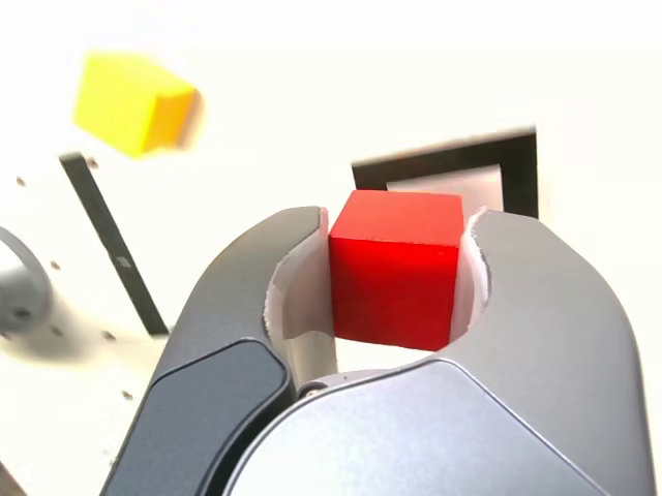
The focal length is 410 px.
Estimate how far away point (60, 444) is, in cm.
42.2
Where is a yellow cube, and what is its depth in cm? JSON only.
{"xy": [134, 105], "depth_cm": 19.8}
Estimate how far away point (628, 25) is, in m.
0.180
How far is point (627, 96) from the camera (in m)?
0.191
